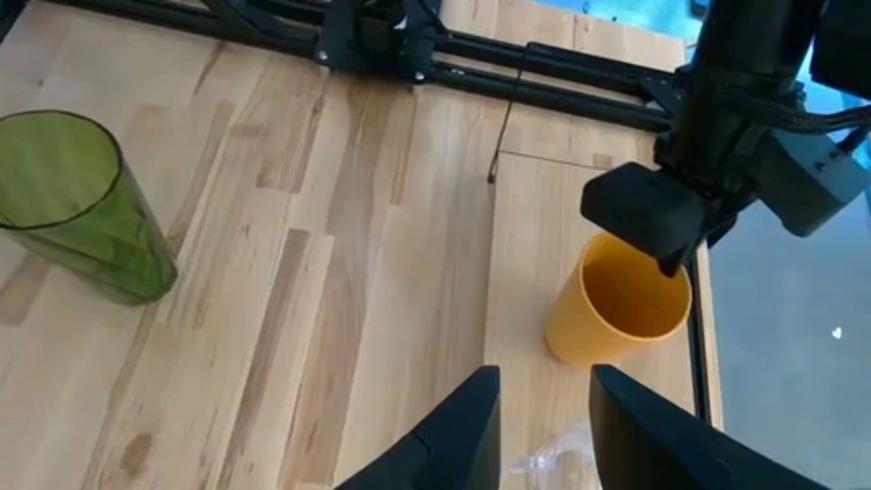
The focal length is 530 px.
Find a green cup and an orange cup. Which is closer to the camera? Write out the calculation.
Green cup: at (53, 187), depth ≈ 37.7 cm
Orange cup: at (624, 305), depth ≈ 45.1 cm
Compare the depths: 37.7 < 45.1
Closer: green cup
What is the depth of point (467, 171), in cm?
59.3
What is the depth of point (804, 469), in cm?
151.4
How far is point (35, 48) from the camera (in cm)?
54.2
